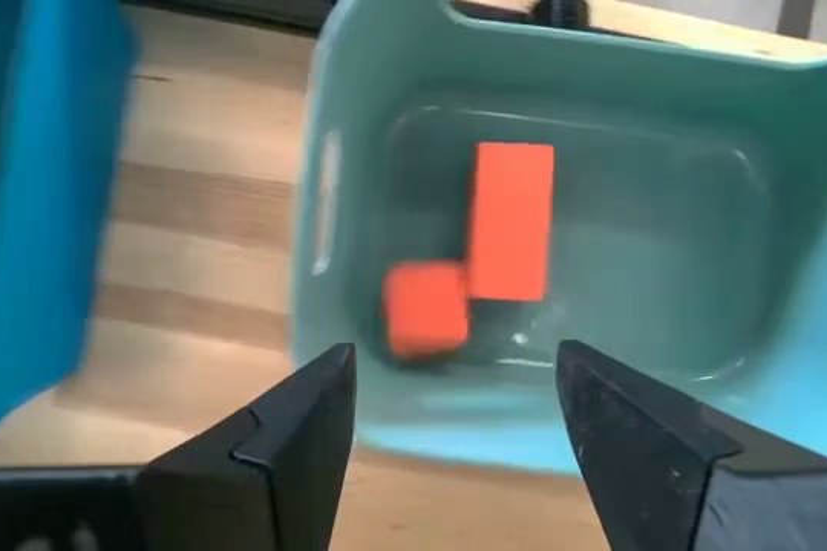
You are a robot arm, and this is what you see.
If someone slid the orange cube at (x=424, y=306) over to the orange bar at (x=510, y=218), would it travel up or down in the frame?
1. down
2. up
2.

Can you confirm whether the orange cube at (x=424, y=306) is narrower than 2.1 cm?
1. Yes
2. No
2.

